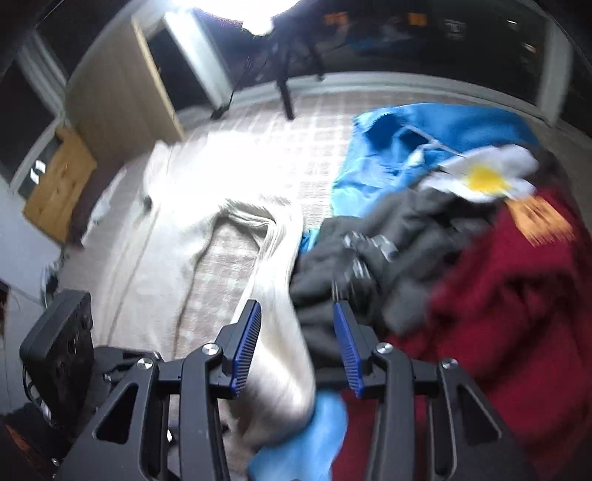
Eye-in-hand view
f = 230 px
camera-to-surface at (100, 269) distance	35.2 centimetres
the surface at (138, 395) depth from viewpoint	4.6 centimetres
distance camera to the surface at (303, 106)	36.7 centimetres
the surface at (323, 81) camera distance	40.3 centimetres
